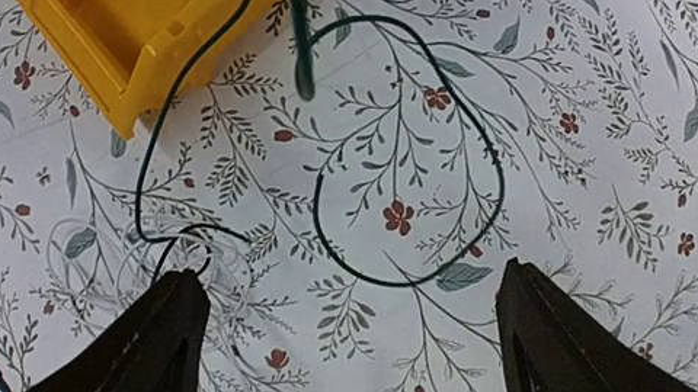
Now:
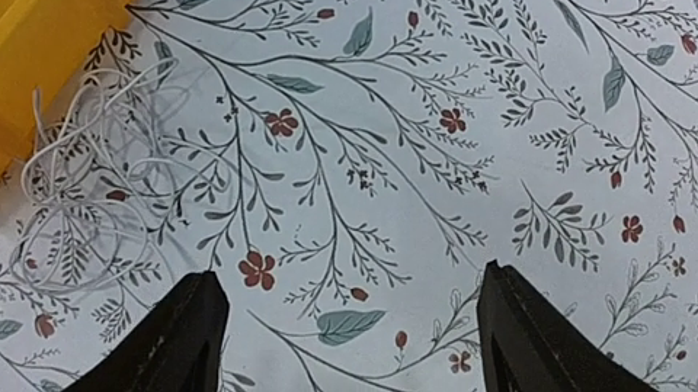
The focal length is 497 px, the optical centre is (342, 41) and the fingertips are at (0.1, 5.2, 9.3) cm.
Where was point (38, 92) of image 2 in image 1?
[229, 32]
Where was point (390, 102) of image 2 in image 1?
[524, 98]
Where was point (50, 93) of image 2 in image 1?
[234, 35]
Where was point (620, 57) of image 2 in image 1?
out of view
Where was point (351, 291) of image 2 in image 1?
[469, 247]
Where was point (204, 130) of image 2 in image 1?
[372, 92]
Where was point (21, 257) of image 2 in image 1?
[179, 175]
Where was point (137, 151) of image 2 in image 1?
[309, 99]
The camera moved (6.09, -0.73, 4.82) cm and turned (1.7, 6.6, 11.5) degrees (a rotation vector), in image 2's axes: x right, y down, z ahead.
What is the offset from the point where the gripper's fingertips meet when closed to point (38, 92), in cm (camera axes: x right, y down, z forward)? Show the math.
Same point in image 1: (229, 32)
Lens distortion: too large to triangulate
Depth ≈ 21.6 cm
Right of the camera ≈ -15.2 cm
Down from the camera ≈ 2.6 cm
From the fingertips = (right, down, depth) - fingertips = (-15.2, 2.6, 21.6) - (0.1, 5.2, 9.3) = (-15.3, -2.6, 12.3) cm
Would the fingertips close on that exact spot? no
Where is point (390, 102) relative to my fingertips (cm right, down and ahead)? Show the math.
Same point in image 1: (524, 98)
Lens distortion: too large to triangulate
Depth ≈ 26.0 cm
Right of the camera = (x - centre x) · depth / focal length = (390 - 342) · 26.0 / 497 = 2.5 cm
Down from the camera = (y - centre y) · depth / focal length = (102 - 41) · 26.0 / 497 = 3.2 cm
From the fingertips = (right, down, depth) - fingertips = (2.5, 3.2, 26.0) - (0.1, 5.2, 9.3) = (2.4, -2.0, 16.7) cm
Would the fingertips close on that exact spot? no
